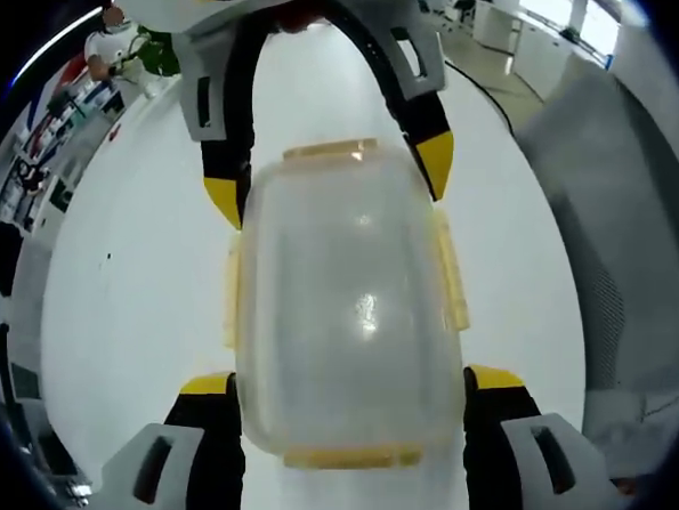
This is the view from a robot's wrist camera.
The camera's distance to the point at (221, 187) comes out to 12.6 centimetres.
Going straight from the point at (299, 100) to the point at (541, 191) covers 34.0 centimetres.
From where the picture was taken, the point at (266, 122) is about 28.7 centimetres away.
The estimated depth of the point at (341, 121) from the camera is 26.4 centimetres.
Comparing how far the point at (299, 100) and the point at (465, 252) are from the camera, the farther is the point at (299, 100).
